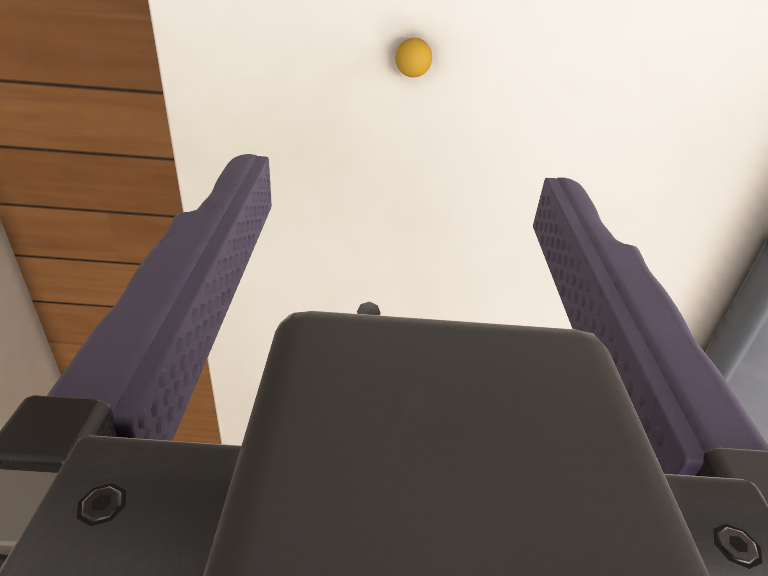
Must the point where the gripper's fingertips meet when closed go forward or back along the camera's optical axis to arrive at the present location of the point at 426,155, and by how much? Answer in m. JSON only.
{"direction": "forward", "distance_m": 0.172}

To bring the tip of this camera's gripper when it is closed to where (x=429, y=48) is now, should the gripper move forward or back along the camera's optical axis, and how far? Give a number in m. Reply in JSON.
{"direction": "forward", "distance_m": 0.125}

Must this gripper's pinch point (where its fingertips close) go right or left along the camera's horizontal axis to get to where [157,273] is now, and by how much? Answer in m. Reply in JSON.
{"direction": "left", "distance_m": 0.051}

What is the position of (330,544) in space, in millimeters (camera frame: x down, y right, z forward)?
(15, -3, 33)

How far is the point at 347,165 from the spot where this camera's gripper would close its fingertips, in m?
0.186

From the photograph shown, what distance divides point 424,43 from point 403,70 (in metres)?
0.017

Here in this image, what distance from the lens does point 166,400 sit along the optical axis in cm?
9.1

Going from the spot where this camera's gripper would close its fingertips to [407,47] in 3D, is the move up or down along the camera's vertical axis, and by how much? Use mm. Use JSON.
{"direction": "up", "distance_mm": 97}

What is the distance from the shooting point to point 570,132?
0.327 meters

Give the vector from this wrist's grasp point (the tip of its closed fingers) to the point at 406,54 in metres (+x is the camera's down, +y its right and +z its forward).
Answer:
(-0.094, 0.005, 0.122)

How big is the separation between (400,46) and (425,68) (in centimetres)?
1.7

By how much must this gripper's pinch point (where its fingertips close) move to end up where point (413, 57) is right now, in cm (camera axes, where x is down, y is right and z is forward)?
(-9.2, 0.9, 12.1)

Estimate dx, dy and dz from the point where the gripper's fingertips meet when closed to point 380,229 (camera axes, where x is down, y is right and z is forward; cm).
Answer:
(-1.0, -0.9, 20.4)

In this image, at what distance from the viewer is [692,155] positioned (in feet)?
1.094

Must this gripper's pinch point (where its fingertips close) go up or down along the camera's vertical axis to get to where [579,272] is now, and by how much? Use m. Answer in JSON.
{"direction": "down", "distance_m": 0.025}

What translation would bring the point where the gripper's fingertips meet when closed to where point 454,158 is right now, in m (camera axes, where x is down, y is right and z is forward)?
(-0.051, 0.037, 0.173)

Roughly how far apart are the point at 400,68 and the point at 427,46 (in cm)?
1.8

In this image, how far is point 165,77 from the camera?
1.035ft

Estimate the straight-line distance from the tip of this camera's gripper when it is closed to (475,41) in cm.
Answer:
17.6

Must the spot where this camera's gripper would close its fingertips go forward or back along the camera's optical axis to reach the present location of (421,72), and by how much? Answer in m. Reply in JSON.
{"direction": "forward", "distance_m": 0.128}
